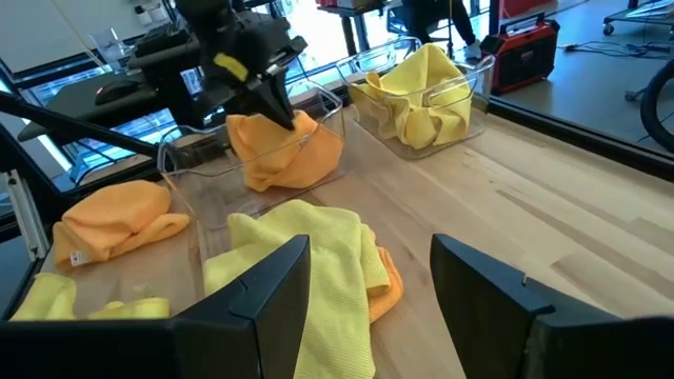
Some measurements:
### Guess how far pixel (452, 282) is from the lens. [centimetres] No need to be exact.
approximately 9 centimetres

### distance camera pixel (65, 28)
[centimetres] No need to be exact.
approximately 292 centimetres

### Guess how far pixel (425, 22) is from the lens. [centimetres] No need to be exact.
approximately 323 centimetres

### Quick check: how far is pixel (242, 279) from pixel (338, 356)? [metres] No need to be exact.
approximately 0.22 metres

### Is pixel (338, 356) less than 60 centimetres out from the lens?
yes

